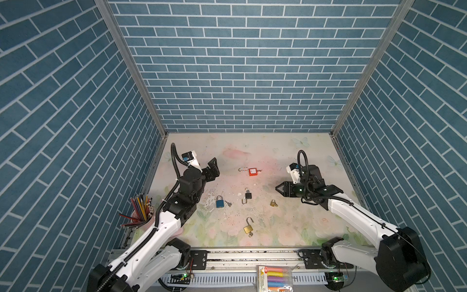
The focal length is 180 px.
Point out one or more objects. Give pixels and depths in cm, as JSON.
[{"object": "large brass padlock", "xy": [248, 229], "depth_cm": 84.0}, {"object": "black padlock with key", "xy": [248, 195], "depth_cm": 94.3}, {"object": "red padlock with key", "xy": [252, 172], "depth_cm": 101.4}]
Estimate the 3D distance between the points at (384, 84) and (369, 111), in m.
0.142
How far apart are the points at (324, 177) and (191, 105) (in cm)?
89.8
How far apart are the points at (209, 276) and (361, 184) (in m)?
0.909
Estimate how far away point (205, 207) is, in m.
0.899
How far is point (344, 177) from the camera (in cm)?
103.3
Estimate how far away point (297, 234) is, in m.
0.825
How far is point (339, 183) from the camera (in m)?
1.002
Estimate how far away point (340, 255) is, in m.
0.618
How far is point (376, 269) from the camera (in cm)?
45.1
